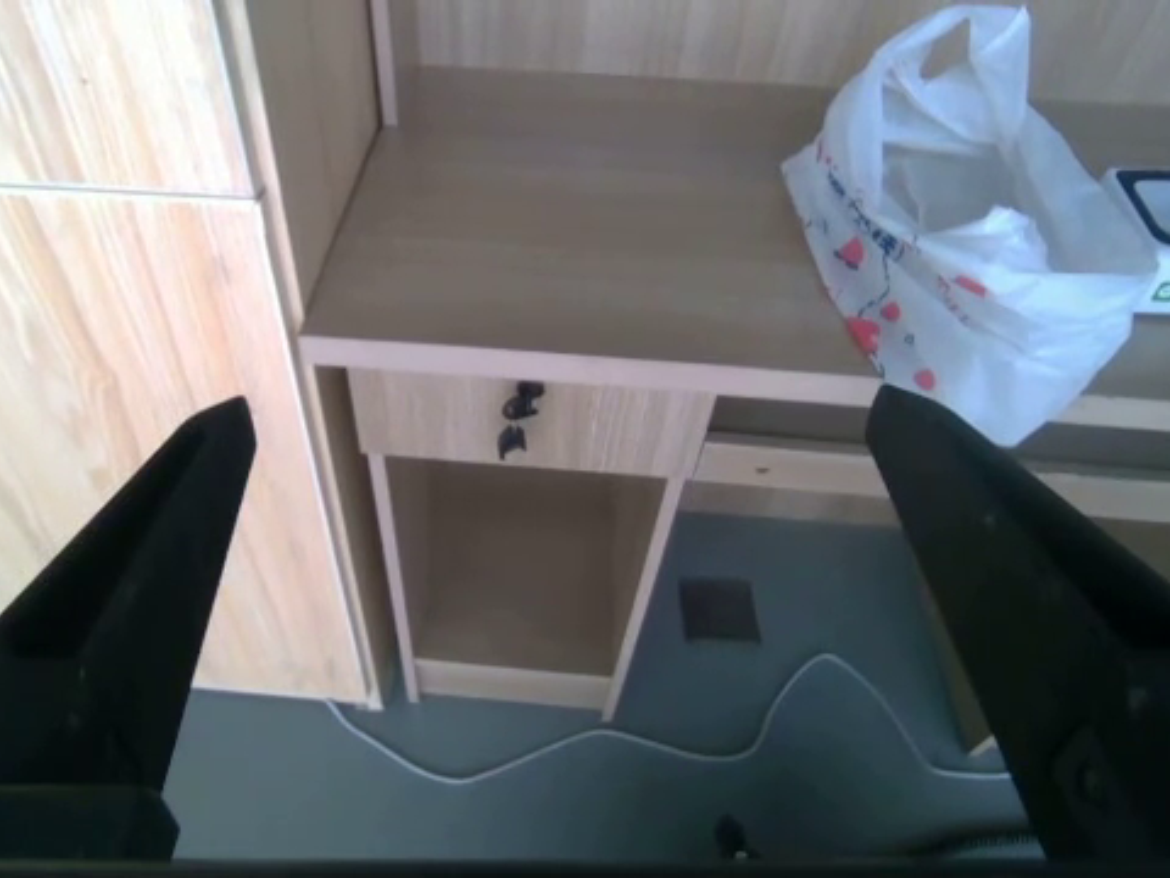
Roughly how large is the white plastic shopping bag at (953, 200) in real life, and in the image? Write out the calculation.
Actual size ≈ 27.6 cm
Edges: (876, 53), (1062, 407)
Size in pixels = sqrt((1062 - 876)^2 + (407 - 53)^2) = 400 px
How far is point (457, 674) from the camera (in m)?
0.96
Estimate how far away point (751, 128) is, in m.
0.73
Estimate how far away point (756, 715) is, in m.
1.01
